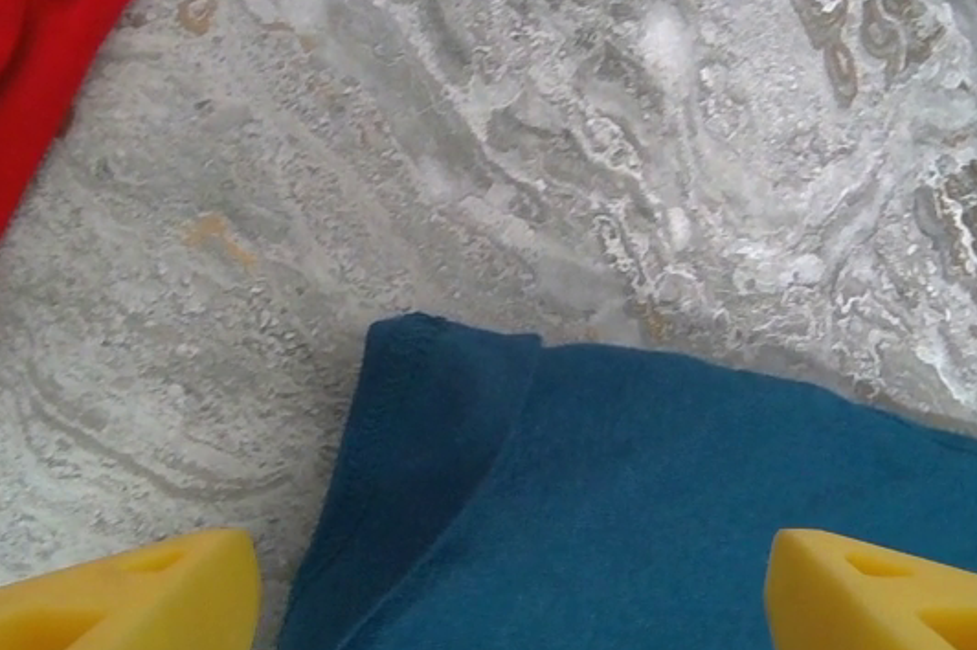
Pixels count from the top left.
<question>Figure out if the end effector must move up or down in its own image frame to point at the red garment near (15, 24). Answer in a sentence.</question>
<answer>Go up.</answer>
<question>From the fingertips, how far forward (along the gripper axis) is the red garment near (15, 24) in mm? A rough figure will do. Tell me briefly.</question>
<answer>About 59 mm.</answer>
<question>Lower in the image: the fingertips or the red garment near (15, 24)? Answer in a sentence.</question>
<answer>The fingertips are lower in the image.</answer>
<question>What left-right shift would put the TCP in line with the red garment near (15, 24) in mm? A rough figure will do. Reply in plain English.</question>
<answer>84 mm left to line up with the red garment near (15, 24).</answer>
